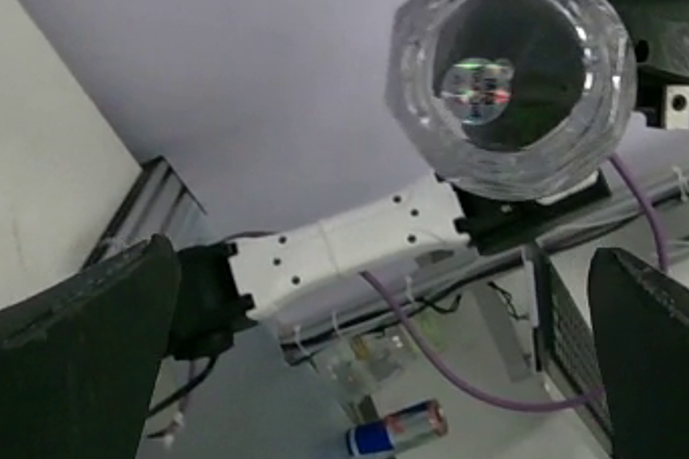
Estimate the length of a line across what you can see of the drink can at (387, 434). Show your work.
Real size ≈ 14.0 cm
Endpoints: (346, 449), (441, 416)
Size in pixels = √((441 − 346)² + (449 − 416)²) = 101 px
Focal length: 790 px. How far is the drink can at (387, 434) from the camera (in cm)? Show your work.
Distance from the camera = focal length × real size / size in pixels = 790 × 14.0 / 101 = 109.5 cm
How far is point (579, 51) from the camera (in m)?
0.148
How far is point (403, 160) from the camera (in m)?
0.949
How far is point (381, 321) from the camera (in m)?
1.039
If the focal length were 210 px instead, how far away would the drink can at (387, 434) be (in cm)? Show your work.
Distance from the camera = focal length × real size / size in pixels = 210 × 14.0 / 101 = 29.1 cm
